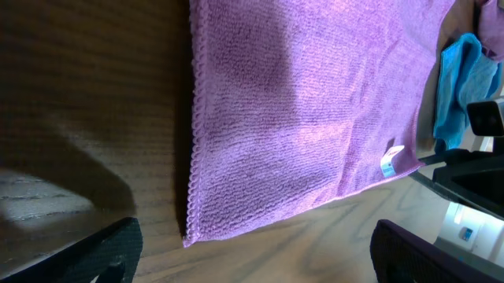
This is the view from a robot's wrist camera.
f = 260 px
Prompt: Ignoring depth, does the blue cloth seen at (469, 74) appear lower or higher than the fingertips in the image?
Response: In the image, the blue cloth seen at (469, 74) appears higher than the fingertips.

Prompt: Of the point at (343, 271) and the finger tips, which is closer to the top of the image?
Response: The finger tips are closer to the top edge than the point at (343, 271).

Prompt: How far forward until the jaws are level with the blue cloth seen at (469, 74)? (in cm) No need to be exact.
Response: The blue cloth seen at (469, 74) is 30 cm ahead.

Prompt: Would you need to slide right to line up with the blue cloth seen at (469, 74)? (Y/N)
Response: Y

